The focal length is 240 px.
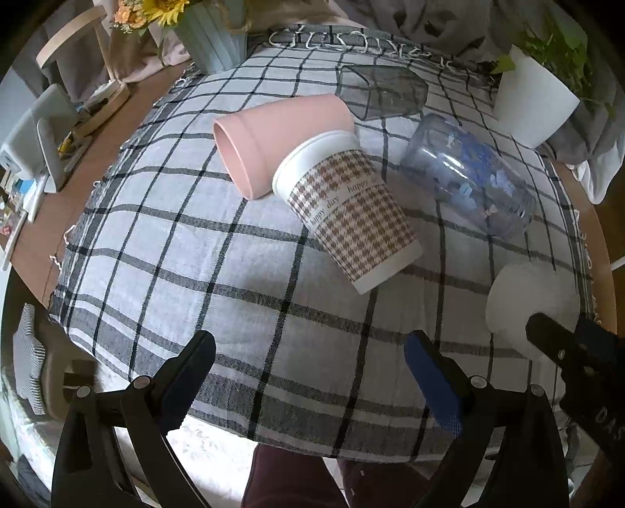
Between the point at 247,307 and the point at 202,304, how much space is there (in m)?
0.037

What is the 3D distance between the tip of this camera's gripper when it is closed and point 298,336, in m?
0.031

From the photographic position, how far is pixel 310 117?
0.511 feet

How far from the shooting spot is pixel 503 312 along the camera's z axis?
0.420ft

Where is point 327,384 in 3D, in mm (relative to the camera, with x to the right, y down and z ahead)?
(12, 79, 146)

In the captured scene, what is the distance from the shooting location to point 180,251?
183 millimetres

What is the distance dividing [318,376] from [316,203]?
11.1cm

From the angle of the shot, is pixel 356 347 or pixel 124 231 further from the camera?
pixel 124 231

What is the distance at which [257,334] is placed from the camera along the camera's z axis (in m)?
0.159

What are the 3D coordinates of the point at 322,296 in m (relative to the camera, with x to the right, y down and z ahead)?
(0.009, 0.022, 0.167)

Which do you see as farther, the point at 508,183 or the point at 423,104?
the point at 423,104

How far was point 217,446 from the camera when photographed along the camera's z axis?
0.706m

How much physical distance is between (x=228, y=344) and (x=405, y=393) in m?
0.129

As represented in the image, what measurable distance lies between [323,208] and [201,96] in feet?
1.030

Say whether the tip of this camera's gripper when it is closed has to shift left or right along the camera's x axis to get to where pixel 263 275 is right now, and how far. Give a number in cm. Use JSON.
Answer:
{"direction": "left", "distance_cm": 3.4}

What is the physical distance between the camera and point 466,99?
10.65 inches

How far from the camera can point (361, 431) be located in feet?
0.435

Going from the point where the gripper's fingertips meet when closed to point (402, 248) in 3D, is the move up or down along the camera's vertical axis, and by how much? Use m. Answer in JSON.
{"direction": "up", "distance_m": 0.044}

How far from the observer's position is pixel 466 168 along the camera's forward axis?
138 millimetres

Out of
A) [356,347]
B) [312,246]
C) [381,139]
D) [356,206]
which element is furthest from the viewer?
[381,139]

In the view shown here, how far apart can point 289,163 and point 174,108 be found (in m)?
0.298

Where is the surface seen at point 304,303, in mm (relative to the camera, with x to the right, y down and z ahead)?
(-4, 26, 165)

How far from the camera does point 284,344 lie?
0.156 metres

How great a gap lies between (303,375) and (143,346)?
0.434 ft

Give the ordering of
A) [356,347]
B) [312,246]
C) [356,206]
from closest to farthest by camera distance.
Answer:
[356,206] → [356,347] → [312,246]

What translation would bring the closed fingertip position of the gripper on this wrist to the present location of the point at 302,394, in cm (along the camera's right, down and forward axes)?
(-0.5, 5.1, 1.3)
